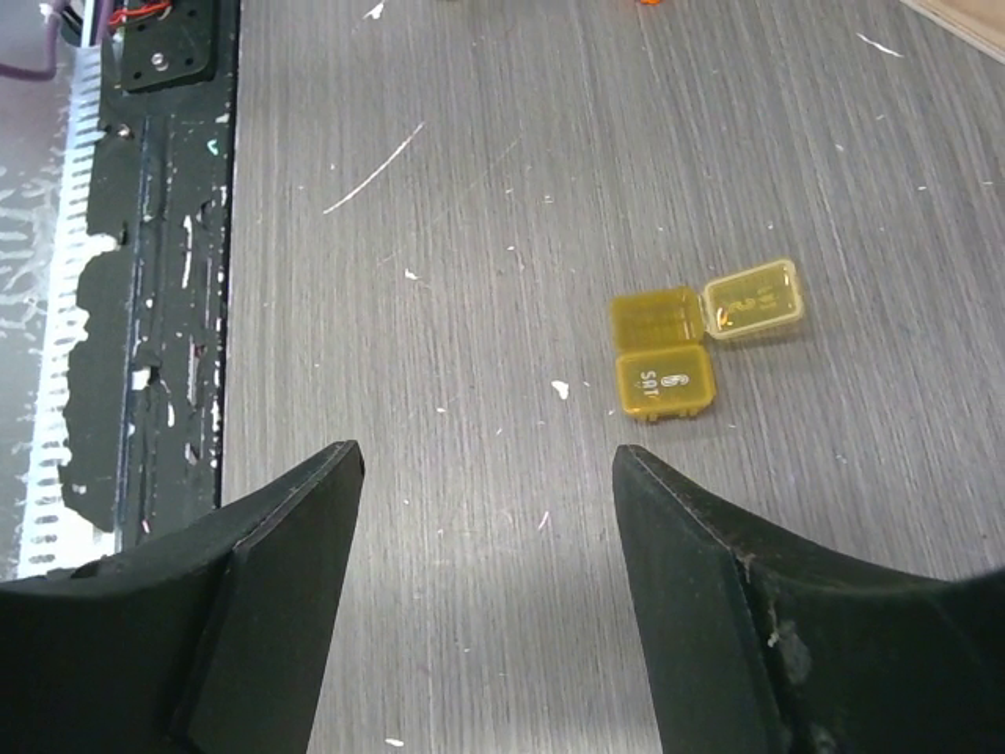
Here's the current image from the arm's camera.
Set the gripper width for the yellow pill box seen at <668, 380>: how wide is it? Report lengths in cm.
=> Roughly 4.1 centimeters.
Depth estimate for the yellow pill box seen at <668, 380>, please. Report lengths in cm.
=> Roughly 27.3 centimeters.
